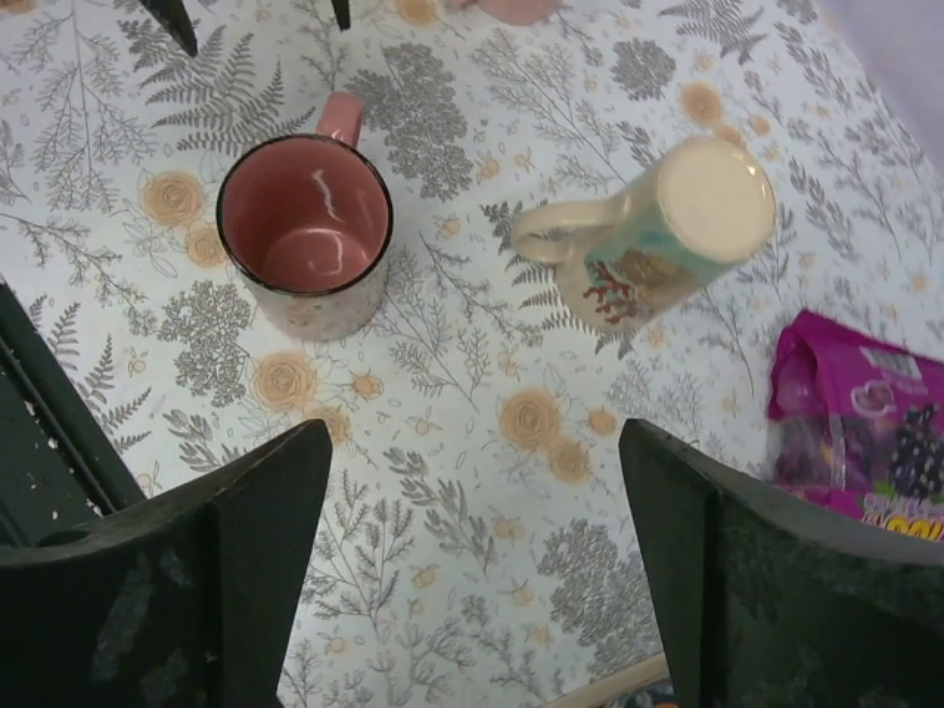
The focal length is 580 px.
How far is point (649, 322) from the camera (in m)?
0.42
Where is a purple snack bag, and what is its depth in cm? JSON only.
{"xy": [853, 406], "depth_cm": 38.9}
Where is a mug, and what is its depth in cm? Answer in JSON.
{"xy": [643, 247], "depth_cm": 33.0}
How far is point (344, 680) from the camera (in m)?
0.36
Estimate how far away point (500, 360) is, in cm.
42.0
